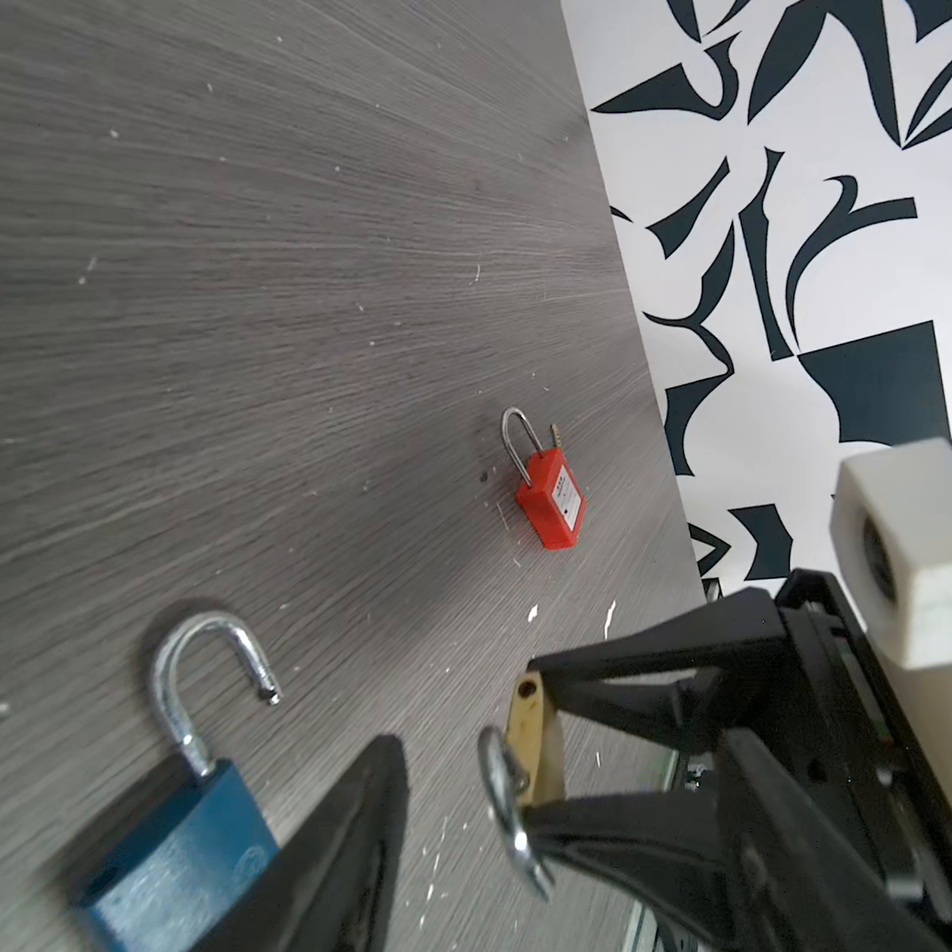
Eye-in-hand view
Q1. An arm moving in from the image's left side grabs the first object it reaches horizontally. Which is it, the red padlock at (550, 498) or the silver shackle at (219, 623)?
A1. The silver shackle

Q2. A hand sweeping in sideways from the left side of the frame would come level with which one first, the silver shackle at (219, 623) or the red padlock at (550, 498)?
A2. The silver shackle

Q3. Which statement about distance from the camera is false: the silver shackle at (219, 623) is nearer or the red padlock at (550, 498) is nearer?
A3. The red padlock is nearer

